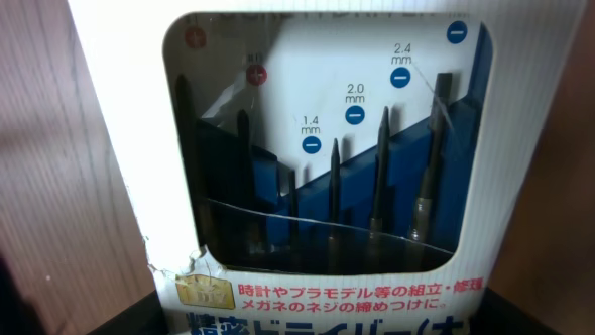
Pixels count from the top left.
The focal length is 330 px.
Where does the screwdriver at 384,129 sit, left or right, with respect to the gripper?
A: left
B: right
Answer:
B
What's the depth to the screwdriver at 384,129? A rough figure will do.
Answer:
3 in
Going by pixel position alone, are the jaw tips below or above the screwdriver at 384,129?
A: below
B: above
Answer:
A
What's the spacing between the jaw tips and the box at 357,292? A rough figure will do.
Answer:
1 in
